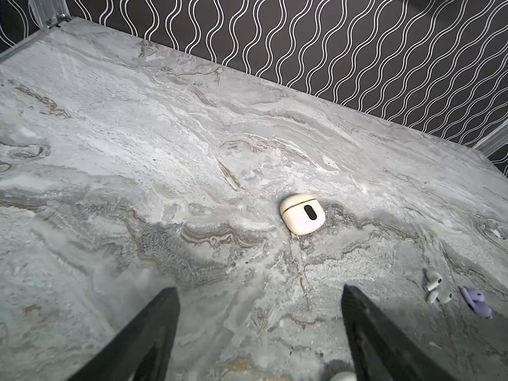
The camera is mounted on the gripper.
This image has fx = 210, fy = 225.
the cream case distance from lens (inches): 9.6
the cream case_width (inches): 2.0
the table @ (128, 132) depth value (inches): 10.3
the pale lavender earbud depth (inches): 10.8
